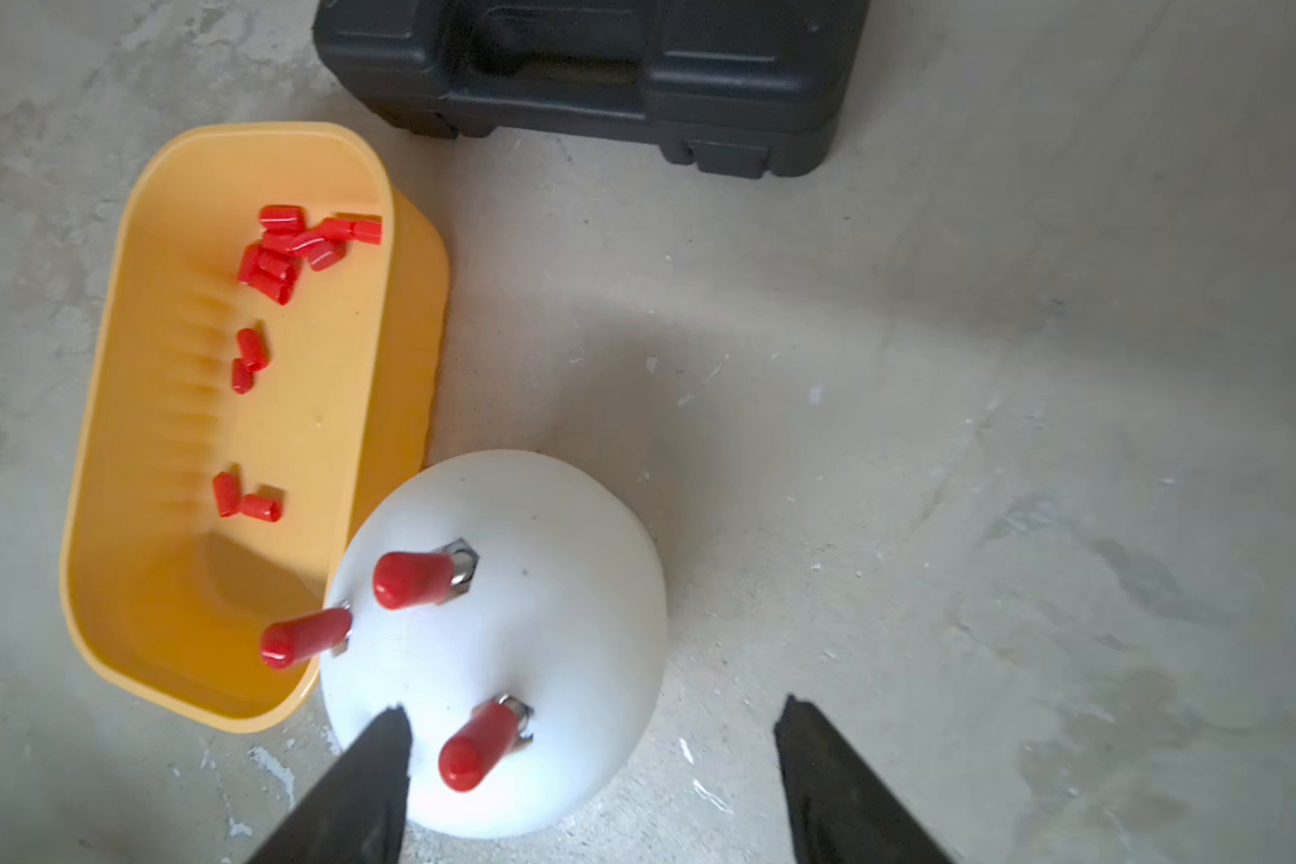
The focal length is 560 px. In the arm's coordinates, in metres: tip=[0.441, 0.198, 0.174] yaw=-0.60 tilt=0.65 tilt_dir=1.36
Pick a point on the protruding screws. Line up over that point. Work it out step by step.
Protruding screws: pixel (461, 566)
Where the gripper would land: (693, 598)
Gap right in the picture ≈ -0.050 m
Gap up in the picture ≈ 0.022 m
Picture right, in the arm's axes = (cos(yaw), sin(yaw)) = (cos(-0.60), sin(-0.60)) = (0.825, -0.565)
Picture up, in the arm's axes = (-sin(yaw), cos(yaw)) = (0.565, 0.825)
Move = gap right * picture right + gap up * picture up = -0.050 * (0.825, -0.565) + 0.022 * (0.565, 0.825) = (-0.029, 0.046) m
Goal = tip + move = (0.441, 0.198) + (-0.029, 0.046) = (0.412, 0.244) m
Distance to move = sqrt((-0.029)^2 + 0.046^2) = 0.054 m
Lined up already (within 0.02 m)? 0.054 >= 0.02, so no
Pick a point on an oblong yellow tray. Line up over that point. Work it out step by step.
Oblong yellow tray: pixel (97, 443)
Where the gripper would land: (693, 598)
Gap right in the picture ≈ -0.284 m
Gap up in the picture ≈ 0.063 m
Picture right, in the arm's axes = (cos(yaw), sin(yaw)) = (cos(-0.60), sin(-0.60)) = (0.825, -0.565)
Picture up, in the arm's axes = (-sin(yaw), cos(yaw)) = (0.565, 0.825)
Move = gap right * picture right + gap up * picture up = -0.284 * (0.825, -0.565) + 0.063 * (0.565, 0.825) = (-0.199, 0.212) m
Goal = tip + move = (0.441, 0.198) + (-0.199, 0.212) = (0.242, 0.410) m
Distance to move = sqrt((-0.199)^2 + 0.212^2) = 0.291 m
Lined up already (within 0.02 m)? 0.291 >= 0.02, so no
